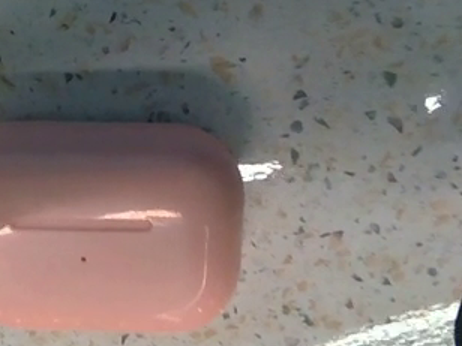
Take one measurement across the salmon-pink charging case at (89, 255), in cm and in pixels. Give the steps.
True span ≈ 4.1 cm
Edges: (88, 329), (93, 125)
Apparent span = √((93 − 88)² + (329 − 125)²) = 204 px
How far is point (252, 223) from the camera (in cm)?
12.9
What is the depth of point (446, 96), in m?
0.12
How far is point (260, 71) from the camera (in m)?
0.12
